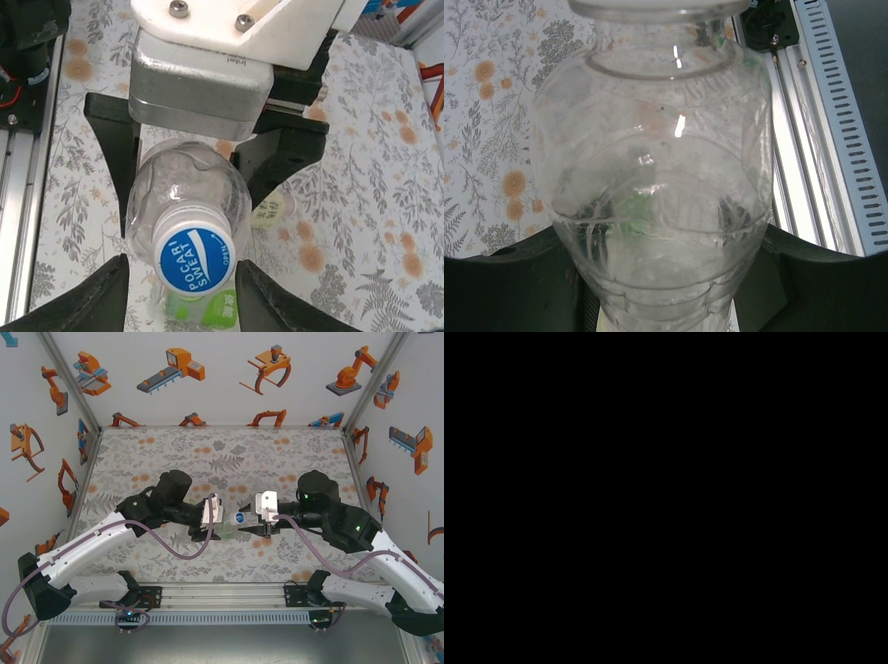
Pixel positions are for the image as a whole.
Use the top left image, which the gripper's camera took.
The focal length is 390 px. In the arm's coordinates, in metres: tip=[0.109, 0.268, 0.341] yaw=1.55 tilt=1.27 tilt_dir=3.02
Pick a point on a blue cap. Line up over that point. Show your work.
Blue cap: pixel (194, 261)
Where the gripper would land: (181, 267)
Error right in the image ~ -0.001 m
Error up in the image ~ -0.002 m
Image right, in the arm's axes = (cos(yaw), sin(yaw)) = (cos(1.55), sin(1.55)) = (0.021, 1.000)
Image up, in the arm's axes = (-sin(yaw), cos(yaw)) = (-1.000, 0.021)
Move = error right * image right + error up * image up = -0.001 * (0.021, 1.000) + (-0.002) * (-1.000, 0.021) = (0.002, -0.001) m
New position = tip + move = (0.109, 0.268) + (0.002, -0.001) = (0.111, 0.267) m
Distance to move = sqrt(0.002**2 + (-0.001)**2) = 0.002 m
Already lined up (within 0.02 m)? 0.002 < 0.02, so yes
